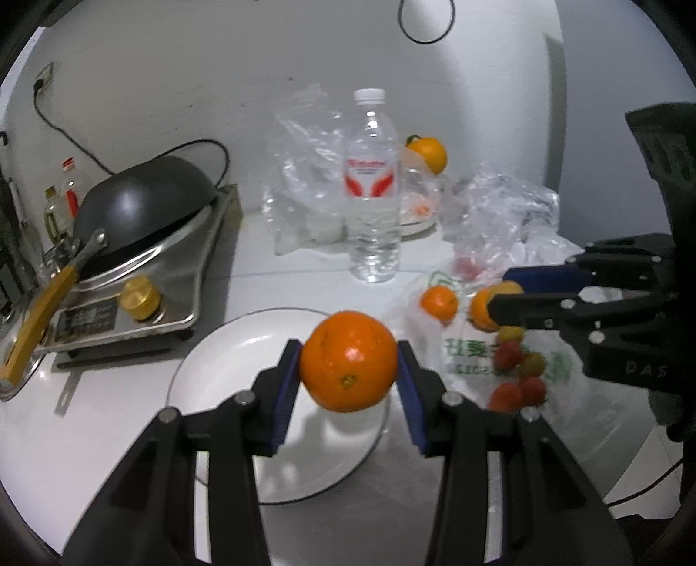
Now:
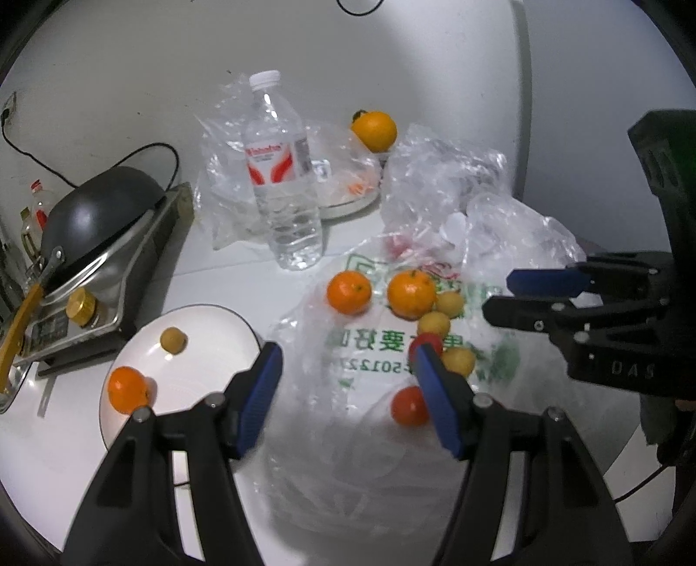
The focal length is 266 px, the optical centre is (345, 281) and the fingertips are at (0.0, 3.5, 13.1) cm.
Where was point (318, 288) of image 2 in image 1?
[411, 300]
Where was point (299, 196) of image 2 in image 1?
[392, 212]
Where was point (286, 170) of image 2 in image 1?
[387, 187]
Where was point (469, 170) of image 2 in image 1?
[534, 206]
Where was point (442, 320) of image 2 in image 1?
[517, 332]
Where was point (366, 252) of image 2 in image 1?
[447, 270]
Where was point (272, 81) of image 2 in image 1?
[379, 99]
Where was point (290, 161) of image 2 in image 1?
[391, 178]
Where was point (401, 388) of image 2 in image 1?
[495, 388]
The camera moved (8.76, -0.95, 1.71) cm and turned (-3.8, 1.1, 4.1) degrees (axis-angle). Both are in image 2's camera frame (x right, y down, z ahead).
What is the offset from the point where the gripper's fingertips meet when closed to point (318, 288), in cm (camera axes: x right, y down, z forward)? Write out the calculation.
In image 1: (411, 300)
Lens distortion: small
Without the rotation = (411, 300) rotated by (3.8, -1.1, -4.1) degrees = (406, 278)
Parallax in x = 406 - 318 = 88 px
Pixels from centre = 406 - 345 = 61 px
Depth = (focal length × move right - pixels from centre × move ahead) / parallax = (266 × 8.76 - 61 × 1.71) / 88 = (2330.16 - 104.31) / 88 = 2225.85 / 88 = 25.3 cm
Right of the camera = (x - centre x) × depth / focal length = (318 - 345) × 25.3 / 266 = -2.6 cm
Down from the camera = (y - centre y) × depth / focal length = (288 - 281) × 25.3 / 266 = 0.7 cm
Offset = (right, down, depth) - fingertips = (-2.6, 0.7, 25.3) - (0.0, 3.5, 13.1) = (-2.6, -2.8, 12.2) cm
Is that point where the fingertips would close? no
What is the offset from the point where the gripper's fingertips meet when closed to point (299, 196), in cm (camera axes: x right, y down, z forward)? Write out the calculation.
In image 1: (392, 212)
Lens distortion: small
Without the rotation = (392, 212) rotated by (3.8, -1.1, -4.1) degrees = (382, 190)
Parallax in x = 382 - 299 = 83 px
Pixels from centre = 382 - 345 = 37 px
Depth = (focal length × move right - pixels from centre × move ahead) / parallax = (266 × 8.76 - 37 × 1.71) / 83 = (2330.16 - 63.27) / 83 = 2266.89 / 83 = 27.3 cm
Right of the camera ≈ -5.0 cm
Down from the camera ≈ -9.1 cm
Offset = (right, down, depth) - fingertips = (-5.0, -9.1, 27.3) - (0.0, 3.5, 13.1) = (-5.0, -12.6, 14.2) cm
Is that point where the fingertips would close? no
